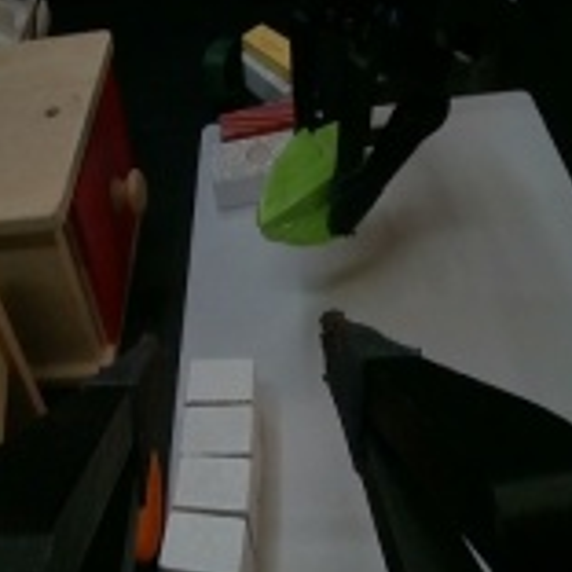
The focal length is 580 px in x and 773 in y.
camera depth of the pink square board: not in frame
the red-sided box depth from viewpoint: 12.5 inches
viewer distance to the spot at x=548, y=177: 15.8 inches
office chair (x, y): office chair not found
